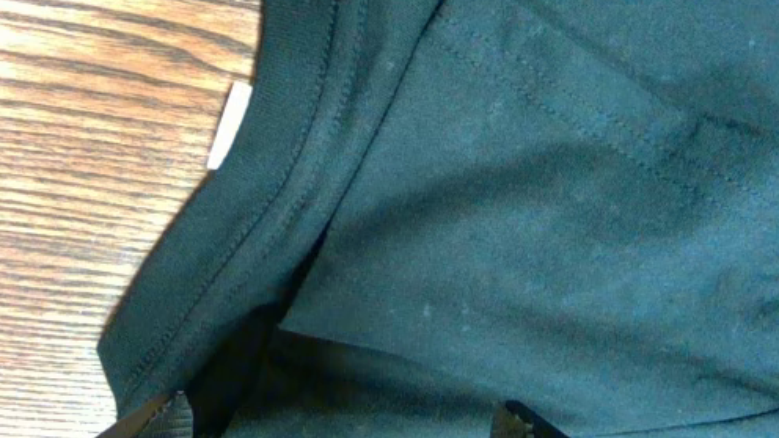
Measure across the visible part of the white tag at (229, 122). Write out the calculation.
Real size ≈ 2.6 cm
Edges: (214, 169), (243, 84)
Apparent size = √((243 - 214)² + (169 - 84)²) = 90 px
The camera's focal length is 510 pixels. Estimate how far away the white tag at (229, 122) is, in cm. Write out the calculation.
Distance from the camera = focal length · real size / apparent size = 510 · 2.6 / 90 = 14.7 cm
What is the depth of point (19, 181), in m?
0.146
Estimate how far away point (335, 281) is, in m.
0.166
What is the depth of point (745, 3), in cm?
15.0
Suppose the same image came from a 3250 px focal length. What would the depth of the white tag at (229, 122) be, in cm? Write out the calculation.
Distance from the camera = focal length · real size / apparent size = 3250 · 2.6 / 90 = 93.9 cm
